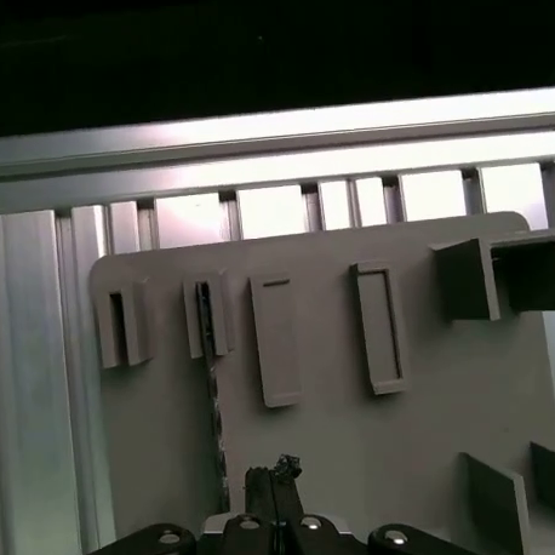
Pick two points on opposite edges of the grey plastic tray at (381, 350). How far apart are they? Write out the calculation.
True size ≈ 20.5 cm
Edges: (110, 433), (552, 385)
Size in pixels = √((552 − 110)² + (433 − 385)²) = 445 px
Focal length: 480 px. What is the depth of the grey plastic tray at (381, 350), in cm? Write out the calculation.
Depth = focal length × true size / size in pixels = 480 × 20.5 / 445 = 22.1 cm
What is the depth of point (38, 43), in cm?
98.2
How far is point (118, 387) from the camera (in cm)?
21.8
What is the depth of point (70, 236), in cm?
22.8
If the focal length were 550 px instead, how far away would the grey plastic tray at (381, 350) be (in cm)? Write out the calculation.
Depth = focal length × true size / size in pixels = 550 × 20.5 / 445 = 25.3 cm
